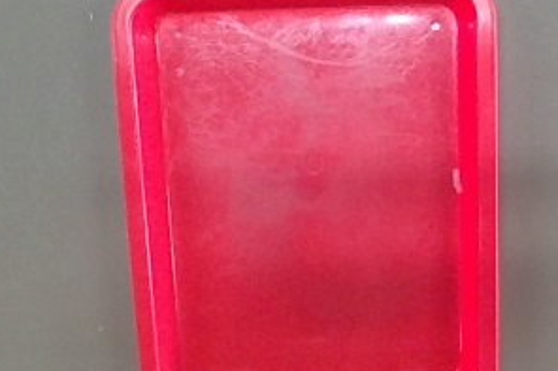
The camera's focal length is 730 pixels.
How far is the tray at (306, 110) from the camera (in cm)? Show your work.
True size ≈ 26.6 cm
Edge pixels: (127, 205), (496, 191)
Size in pixels = √((496 − 127)² + (205 − 191)²) = 369 px
Depth = focal length × true size ÷ size in pixels = 730 × 26.6 ÷ 369 = 52.6 cm
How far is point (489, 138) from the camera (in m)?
0.524
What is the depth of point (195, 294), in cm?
55.8
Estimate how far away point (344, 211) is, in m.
0.549
